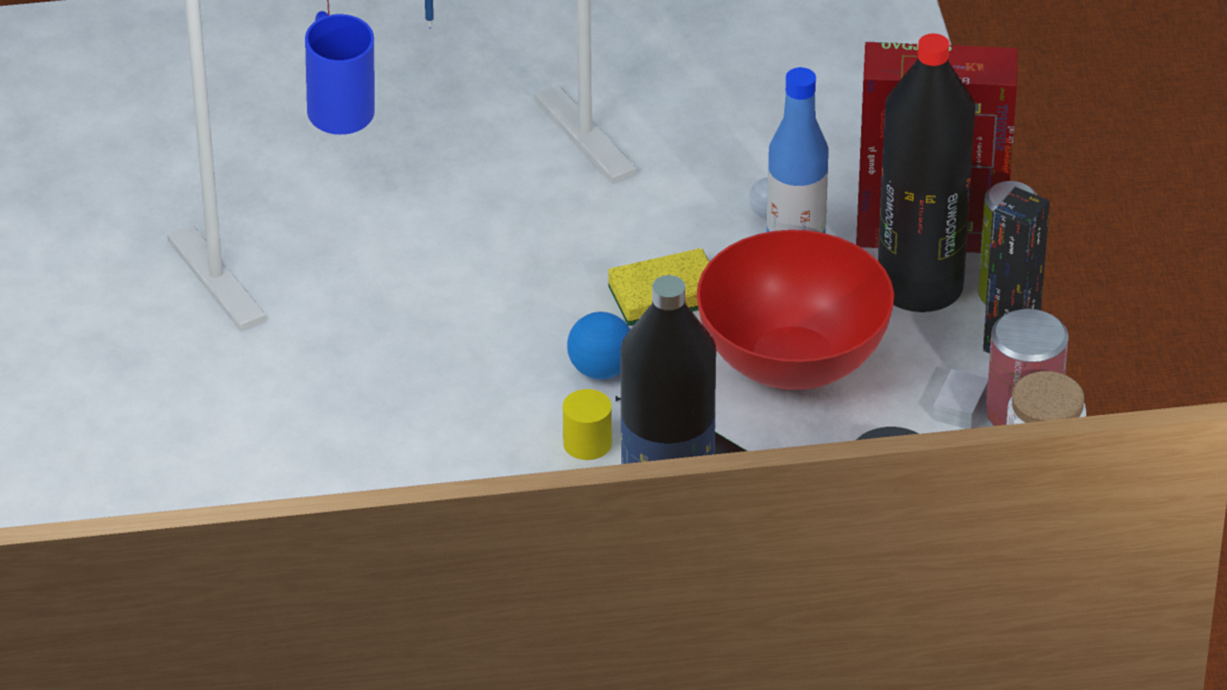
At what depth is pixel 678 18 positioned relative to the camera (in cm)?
483.5

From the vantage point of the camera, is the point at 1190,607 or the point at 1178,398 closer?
the point at 1190,607

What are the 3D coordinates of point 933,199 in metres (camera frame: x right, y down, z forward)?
(0.314, -0.143, 4.385)

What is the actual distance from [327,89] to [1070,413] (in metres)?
0.793

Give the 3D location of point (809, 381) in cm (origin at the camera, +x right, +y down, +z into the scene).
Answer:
(19.1, 3.6, 434.3)

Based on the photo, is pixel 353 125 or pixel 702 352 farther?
pixel 353 125

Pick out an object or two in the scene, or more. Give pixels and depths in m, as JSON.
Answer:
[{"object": "box", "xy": [1016, 257], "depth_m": 4.336}, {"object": "block", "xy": [960, 399], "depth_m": 4.361}]

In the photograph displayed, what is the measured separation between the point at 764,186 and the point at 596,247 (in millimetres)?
183

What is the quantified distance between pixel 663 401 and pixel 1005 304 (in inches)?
18.06

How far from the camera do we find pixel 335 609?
372.9 centimetres

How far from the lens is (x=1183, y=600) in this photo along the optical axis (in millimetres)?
3870

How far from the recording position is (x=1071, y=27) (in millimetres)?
6252

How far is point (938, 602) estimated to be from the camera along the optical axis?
12.559 feet

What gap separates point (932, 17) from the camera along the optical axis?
483.4 centimetres

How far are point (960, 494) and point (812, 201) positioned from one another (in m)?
0.782

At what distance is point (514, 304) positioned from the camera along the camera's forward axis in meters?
4.497

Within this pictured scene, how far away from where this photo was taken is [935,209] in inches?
172.97

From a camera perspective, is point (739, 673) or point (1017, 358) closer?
point (739, 673)
